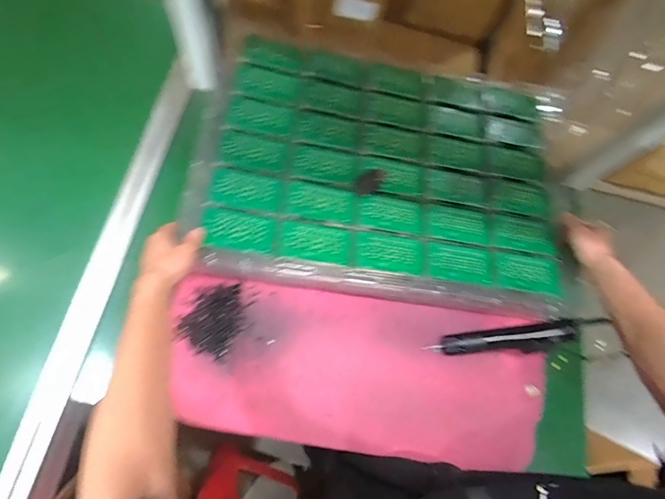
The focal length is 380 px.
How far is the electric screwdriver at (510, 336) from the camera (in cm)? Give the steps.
Edge pixels: (424, 348), (578, 328)
Real span across the line of sight ≈ 24.7 cm
Span in pixels = √((578 − 424)² + (348 − 328)²) = 155 px
Distance = focal length × real span ÷ span in pixels = 380 × 24.7 ÷ 155 = 60.6 cm
